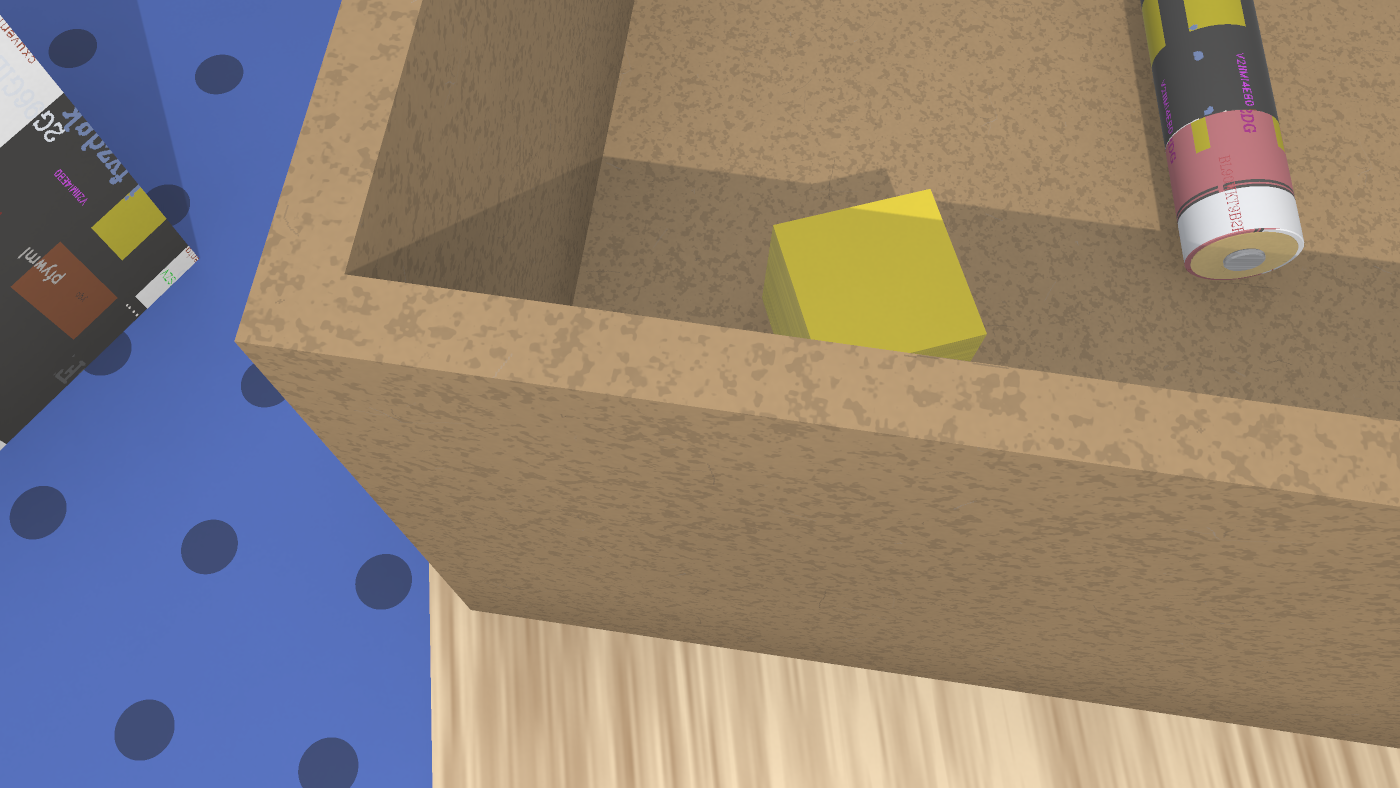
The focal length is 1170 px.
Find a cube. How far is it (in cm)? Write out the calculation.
Position in the image: (873, 280)
Edges: (768, 316), (962, 271)
Apparent size = sqrt((962 - 768)^2 + (316 - 271)^2) = 199 px
Real size ≈ 3.7 cm
Distance = focal length * real size / apparent size = 1170 * 3.7 / 199 = 21.8 cm
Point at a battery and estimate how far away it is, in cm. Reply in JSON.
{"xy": [1221, 138], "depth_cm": 22.2}
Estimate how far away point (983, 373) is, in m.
0.10
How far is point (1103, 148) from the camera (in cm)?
24.4
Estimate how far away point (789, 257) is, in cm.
20.1
